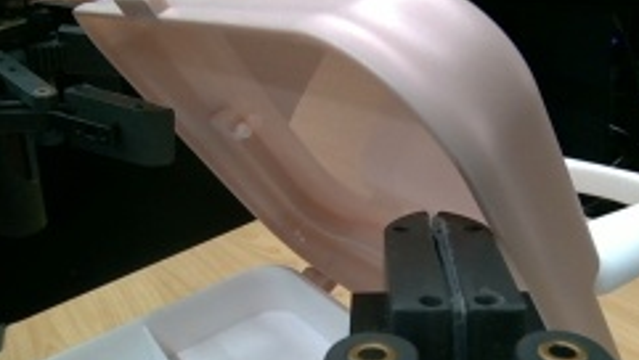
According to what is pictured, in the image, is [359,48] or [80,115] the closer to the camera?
[359,48]

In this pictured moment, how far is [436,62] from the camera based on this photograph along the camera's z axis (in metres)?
0.086

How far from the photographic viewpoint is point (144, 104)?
0.745 feet

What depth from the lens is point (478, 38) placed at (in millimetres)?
89

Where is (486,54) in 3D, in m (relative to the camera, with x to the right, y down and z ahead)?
(0.026, -0.020, 0.088)

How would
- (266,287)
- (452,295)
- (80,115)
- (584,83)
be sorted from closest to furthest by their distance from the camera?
(452,295) → (80,115) → (266,287) → (584,83)

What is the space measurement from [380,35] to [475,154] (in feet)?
0.076

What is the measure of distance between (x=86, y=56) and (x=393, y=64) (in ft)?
0.775

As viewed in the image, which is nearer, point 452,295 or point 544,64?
point 452,295

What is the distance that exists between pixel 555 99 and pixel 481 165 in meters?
1.685

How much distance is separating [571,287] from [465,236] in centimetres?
2.6

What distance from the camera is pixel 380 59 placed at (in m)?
0.087

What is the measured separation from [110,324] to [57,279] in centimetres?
73.7

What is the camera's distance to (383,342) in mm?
70

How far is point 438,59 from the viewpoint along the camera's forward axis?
0.086m

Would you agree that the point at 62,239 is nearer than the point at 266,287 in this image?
No

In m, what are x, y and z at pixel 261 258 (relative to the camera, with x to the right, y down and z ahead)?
(-0.058, 0.081, 0.602)

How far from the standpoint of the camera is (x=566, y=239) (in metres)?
0.100

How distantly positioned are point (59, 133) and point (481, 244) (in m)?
0.195

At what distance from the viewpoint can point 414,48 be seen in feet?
0.284

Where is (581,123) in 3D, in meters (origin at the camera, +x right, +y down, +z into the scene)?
(0.755, -0.166, 1.595)

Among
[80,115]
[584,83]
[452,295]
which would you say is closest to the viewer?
[452,295]

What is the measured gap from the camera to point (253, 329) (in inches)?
12.13
